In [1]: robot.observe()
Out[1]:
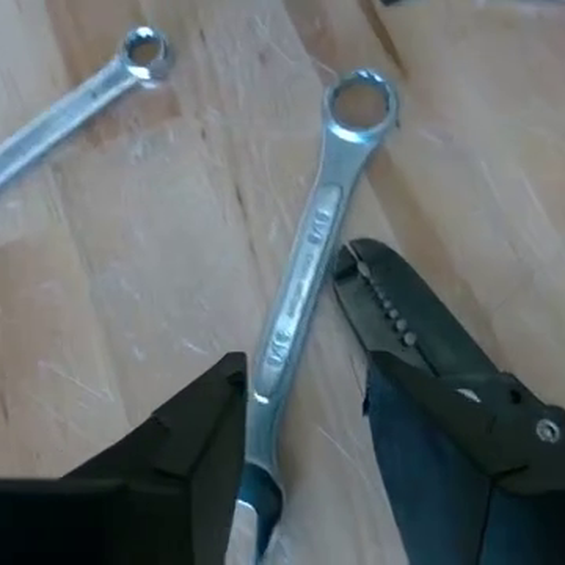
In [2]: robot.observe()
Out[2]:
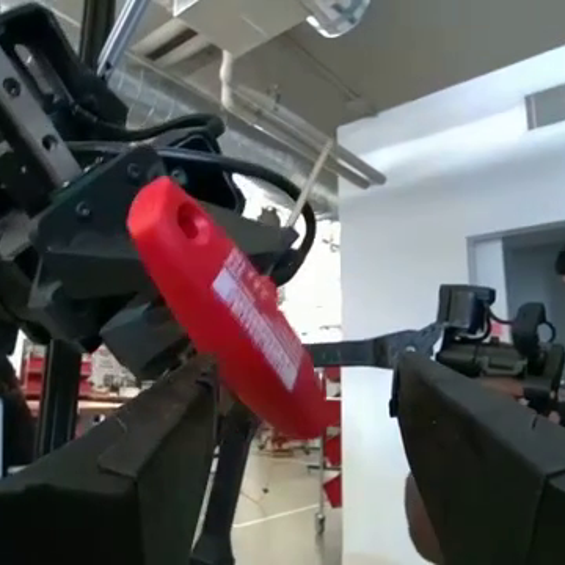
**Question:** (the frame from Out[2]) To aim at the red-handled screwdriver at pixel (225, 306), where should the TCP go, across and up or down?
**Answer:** 0.8 inches left, 0.5 inches up.

